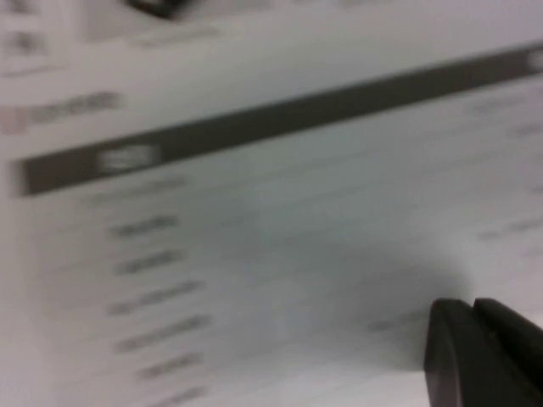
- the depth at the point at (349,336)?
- Depth: 13.0 cm.
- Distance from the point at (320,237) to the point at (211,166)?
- Around 3.3 cm.
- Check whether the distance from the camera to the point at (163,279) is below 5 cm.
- No.
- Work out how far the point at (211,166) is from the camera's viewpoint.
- 12.9 cm, roughly.
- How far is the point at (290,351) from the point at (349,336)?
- That's roughly 1.5 cm.
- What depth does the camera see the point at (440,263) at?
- Looks like 13.3 cm.
